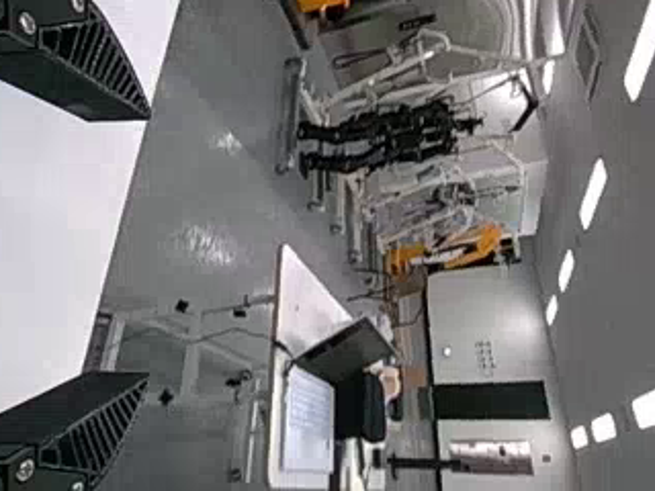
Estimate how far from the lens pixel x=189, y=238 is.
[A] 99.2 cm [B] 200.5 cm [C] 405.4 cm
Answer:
B
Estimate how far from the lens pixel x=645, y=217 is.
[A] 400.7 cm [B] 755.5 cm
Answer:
A
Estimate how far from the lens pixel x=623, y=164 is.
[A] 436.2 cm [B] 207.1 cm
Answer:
A
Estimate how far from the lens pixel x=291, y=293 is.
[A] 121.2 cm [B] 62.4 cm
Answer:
A
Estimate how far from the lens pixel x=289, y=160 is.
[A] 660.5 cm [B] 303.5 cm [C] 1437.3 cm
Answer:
B
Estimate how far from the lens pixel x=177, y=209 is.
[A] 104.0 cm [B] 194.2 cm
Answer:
B
